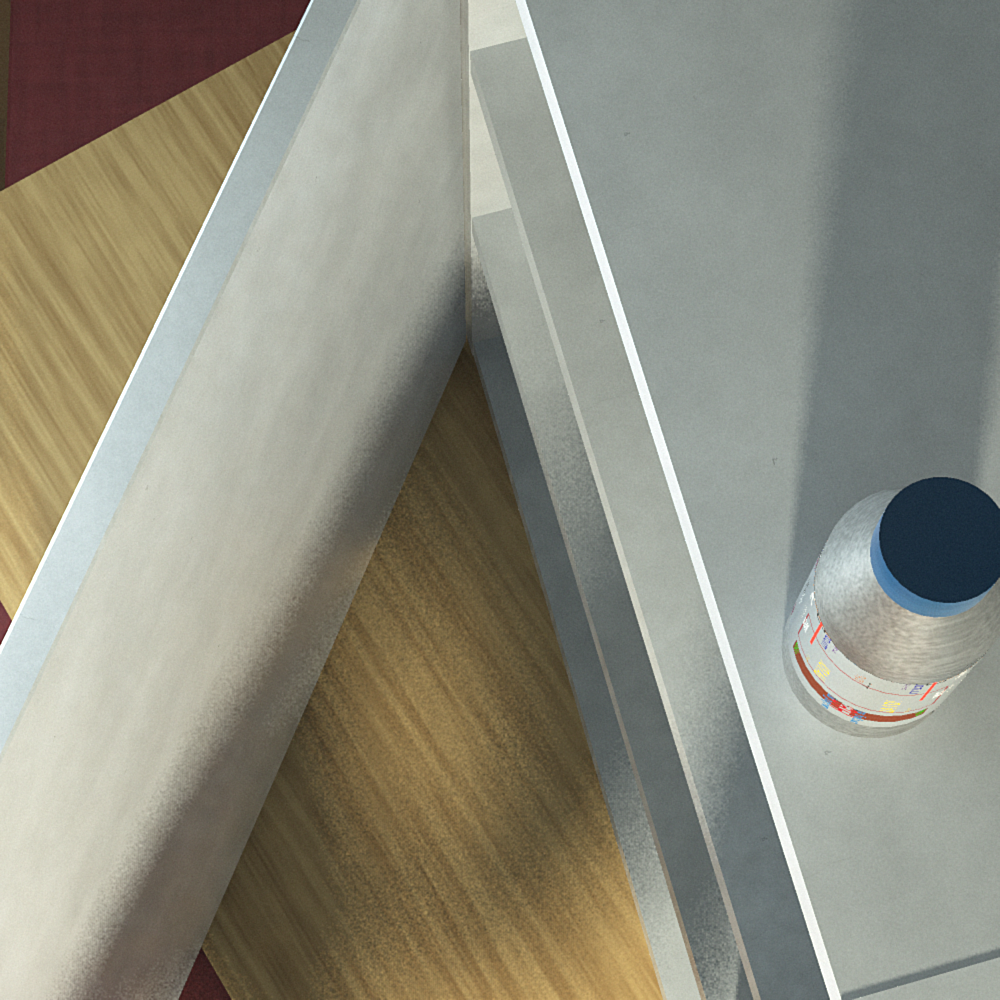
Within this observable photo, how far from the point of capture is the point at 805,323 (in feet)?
2.185

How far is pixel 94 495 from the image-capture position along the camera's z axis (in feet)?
2.130

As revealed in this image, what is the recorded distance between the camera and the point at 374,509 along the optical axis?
1076 millimetres

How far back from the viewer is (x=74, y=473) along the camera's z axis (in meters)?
1.135

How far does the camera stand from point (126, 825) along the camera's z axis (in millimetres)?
812

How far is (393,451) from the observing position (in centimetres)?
106.7

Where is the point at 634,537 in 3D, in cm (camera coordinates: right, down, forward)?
(4.6, 1.3, 80.1)

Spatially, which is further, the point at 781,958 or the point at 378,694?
the point at 378,694

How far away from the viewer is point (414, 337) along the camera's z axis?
1.007m

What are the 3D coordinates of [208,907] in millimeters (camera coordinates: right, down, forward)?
(-130, 182, 1044)

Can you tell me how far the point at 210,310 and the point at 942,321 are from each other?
209 millimetres

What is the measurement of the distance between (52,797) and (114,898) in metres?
0.152

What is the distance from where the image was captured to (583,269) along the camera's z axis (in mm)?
830

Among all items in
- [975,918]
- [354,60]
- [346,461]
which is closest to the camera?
[975,918]

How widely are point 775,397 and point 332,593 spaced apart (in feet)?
1.398

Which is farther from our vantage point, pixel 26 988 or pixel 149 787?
pixel 149 787

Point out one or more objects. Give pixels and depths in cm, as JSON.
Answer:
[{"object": "bottle", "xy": [896, 607], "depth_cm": 54.3}]

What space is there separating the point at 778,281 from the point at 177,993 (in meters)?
0.526
